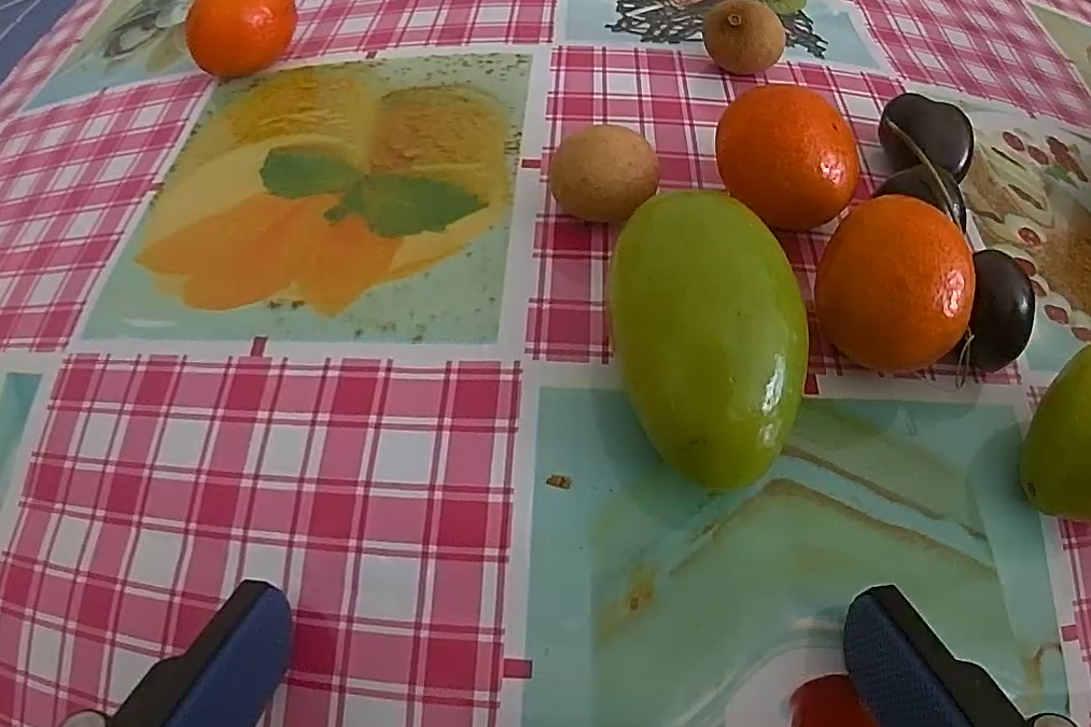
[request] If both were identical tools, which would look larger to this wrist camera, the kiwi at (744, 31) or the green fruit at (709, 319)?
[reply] The green fruit
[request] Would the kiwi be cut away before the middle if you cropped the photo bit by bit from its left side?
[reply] No
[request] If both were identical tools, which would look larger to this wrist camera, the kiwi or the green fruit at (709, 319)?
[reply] The green fruit
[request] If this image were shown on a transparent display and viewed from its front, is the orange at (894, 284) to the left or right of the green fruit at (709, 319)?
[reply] Right
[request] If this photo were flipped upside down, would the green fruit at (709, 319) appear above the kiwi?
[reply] Yes
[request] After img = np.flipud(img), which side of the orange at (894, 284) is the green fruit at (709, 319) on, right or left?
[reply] Left
